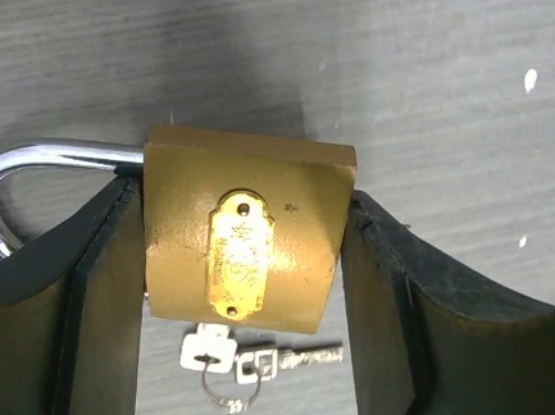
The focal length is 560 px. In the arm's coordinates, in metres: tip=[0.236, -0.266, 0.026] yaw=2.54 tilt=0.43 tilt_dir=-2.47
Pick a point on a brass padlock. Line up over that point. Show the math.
Brass padlock: at (246, 194)
Spot straight below the gripper: (252, 200)
Error right in the picture ≈ -0.003 m
Error up in the picture ≈ 0.014 m
Picture right, in the arm's axes = (cos(yaw), sin(yaw)) = (cos(2.54), sin(2.54)) = (-0.824, 0.566)
Picture up, in the arm's axes = (-sin(yaw), cos(yaw)) = (-0.566, -0.824)
Move = error right × picture right + error up × picture up = -0.003 × (-0.824, 0.566) + 0.014 × (-0.566, -0.824) = (-0.005, -0.013) m
Target = tip + move = (0.236, -0.266) + (-0.005, -0.013) = (0.231, -0.279) m
Length of the move = √((-0.005)² + (-0.013)²) = 0.014 m
Already lined up (within 0.02 m)? 0.014 < 0.02, so yes
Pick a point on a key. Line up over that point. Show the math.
Key: at (209, 342)
Spot straight below the gripper: (252, 200)
Error right in the picture ≈ -0.013 m
Error up in the picture ≈ -0.069 m
Picture right, in the arm's axes = (cos(yaw), sin(yaw)) = (cos(2.54), sin(2.54)) = (-0.824, 0.566)
Picture up, in the arm's axes = (-sin(yaw), cos(yaw)) = (-0.566, -0.824)
Move = error right × picture right + error up × picture up = -0.013 × (-0.824, 0.566) + (-0.069) × (-0.566, -0.824) = (0.050, 0.049) m
Target = tip + move = (0.236, -0.266) + (0.050, 0.049) = (0.286, -0.217) m
Length of the move = √(0.050² + 0.049²) = 0.070 m
Already lined up (within 0.02 m)? 0.070 ≥ 0.02, so no
